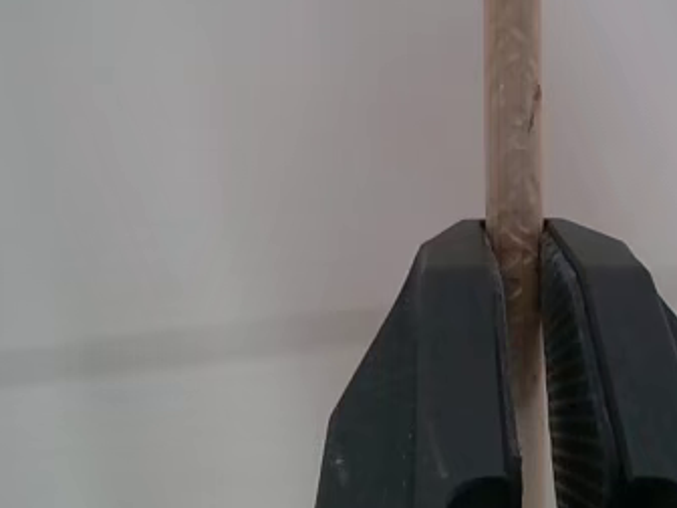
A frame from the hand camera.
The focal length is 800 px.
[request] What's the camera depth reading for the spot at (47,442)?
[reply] 17.3 centimeters
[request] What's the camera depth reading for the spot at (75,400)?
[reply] 17.5 centimeters
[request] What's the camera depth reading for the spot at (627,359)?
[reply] 6.7 centimeters
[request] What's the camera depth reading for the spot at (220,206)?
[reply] 18.7 centimeters
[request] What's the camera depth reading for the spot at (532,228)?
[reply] 9.1 centimeters
